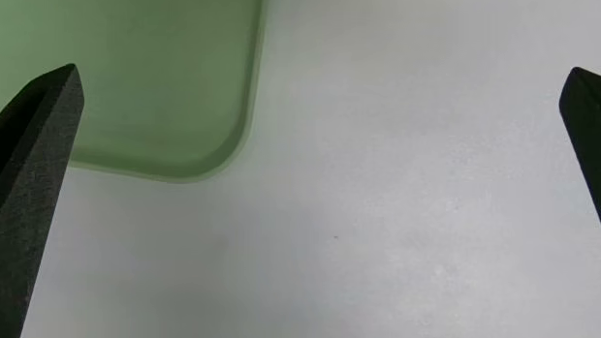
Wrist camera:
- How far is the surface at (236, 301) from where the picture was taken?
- 31.9 cm
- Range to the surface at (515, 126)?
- 30.0 cm
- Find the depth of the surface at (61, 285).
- 32.0 cm
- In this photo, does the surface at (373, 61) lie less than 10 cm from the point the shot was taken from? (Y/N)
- N
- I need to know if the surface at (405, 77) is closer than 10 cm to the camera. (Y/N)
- N
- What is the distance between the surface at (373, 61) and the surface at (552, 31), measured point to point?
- 8.3 cm
